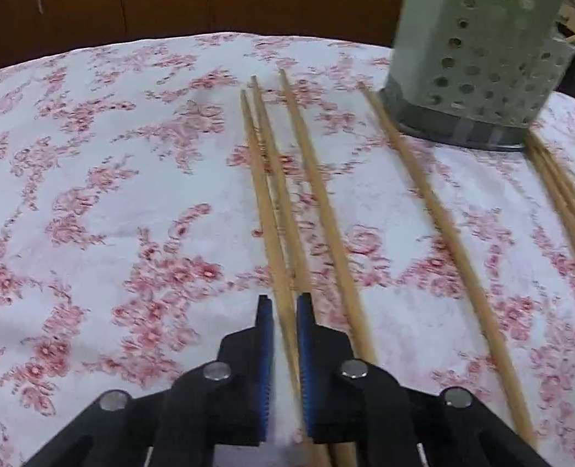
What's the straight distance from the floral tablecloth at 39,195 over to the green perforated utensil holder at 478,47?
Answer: approx. 28.2 cm
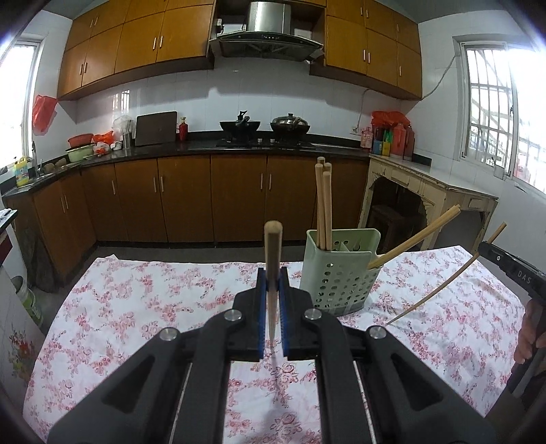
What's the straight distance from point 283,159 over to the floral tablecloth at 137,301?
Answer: approx. 125.7 cm
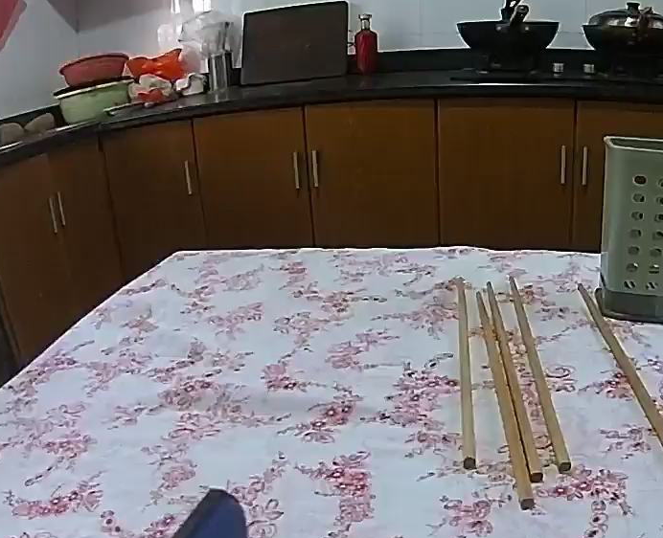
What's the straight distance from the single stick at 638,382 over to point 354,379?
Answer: approx. 19.5 cm
